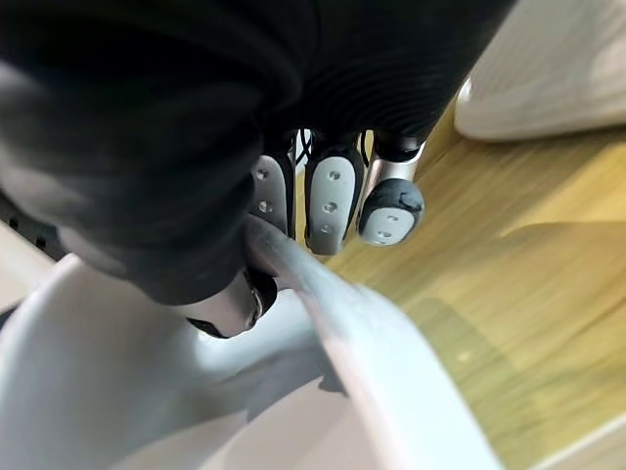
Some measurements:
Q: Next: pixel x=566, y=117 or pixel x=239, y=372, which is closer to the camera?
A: pixel x=566, y=117
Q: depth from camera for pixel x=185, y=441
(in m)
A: 0.131
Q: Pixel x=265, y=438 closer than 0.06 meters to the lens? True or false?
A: false
